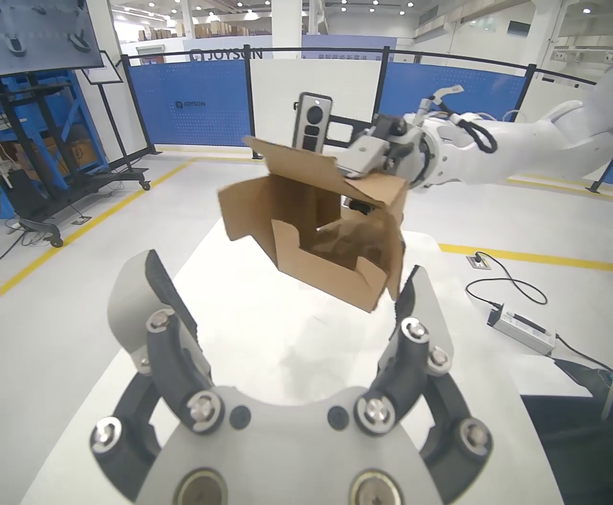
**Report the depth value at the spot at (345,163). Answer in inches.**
6.4 in.

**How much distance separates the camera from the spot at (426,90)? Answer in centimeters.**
230.0 cm.

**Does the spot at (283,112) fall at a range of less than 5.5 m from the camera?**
Yes.

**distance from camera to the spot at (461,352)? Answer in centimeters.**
36.2 cm.

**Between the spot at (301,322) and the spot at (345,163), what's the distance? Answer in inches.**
11.5 in.

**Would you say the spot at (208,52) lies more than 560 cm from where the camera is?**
No.

